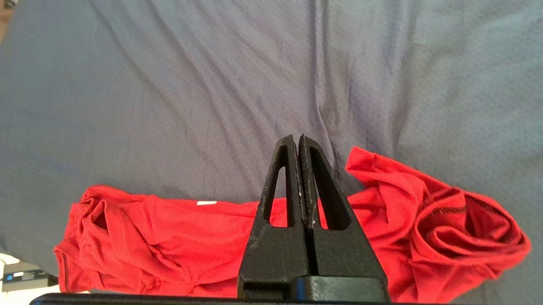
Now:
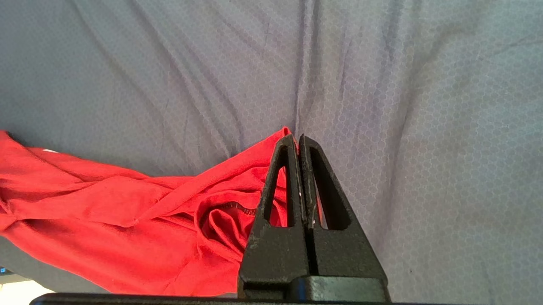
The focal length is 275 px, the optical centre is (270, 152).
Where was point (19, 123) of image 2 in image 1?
[55, 128]
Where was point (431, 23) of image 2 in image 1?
[425, 44]
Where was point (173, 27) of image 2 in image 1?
[197, 45]
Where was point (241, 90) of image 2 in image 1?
[257, 100]
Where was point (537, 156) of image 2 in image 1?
[518, 158]
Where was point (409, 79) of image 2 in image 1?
[406, 92]
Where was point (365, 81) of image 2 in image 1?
[368, 94]
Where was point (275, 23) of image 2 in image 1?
[288, 43]
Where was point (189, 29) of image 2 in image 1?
[211, 47]
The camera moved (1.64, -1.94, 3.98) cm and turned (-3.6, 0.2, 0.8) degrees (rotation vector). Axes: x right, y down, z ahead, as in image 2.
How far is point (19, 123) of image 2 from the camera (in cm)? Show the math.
Same point in image 1: (55, 128)
Lens distortion: small
Without the rotation = (55, 128) rotated by (3.6, -0.2, -0.8) degrees = (51, 113)
Parallax in x = 51 − 19 = 32 px
Pixels from centre = 51 − 270 = -219 px
Depth = (focal length × move right − pixels from centre × move ahead) / parallax = (275 × 1.64 − (-219) × 3.98) / 32 = (451 − (-871.62)) / 32 = 1322.62 / 32 = 41.3 cm
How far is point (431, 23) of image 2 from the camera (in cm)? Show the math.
Same point in image 1: (425, 44)
Lens distortion: small
Without the rotation = (425, 44) rotated by (3.6, -0.2, -0.8) degrees = (426, 22)
Parallax in x = 426 − 431 = -5 px, too small to triangulate
Estimated depth ≈ 32.4 cm
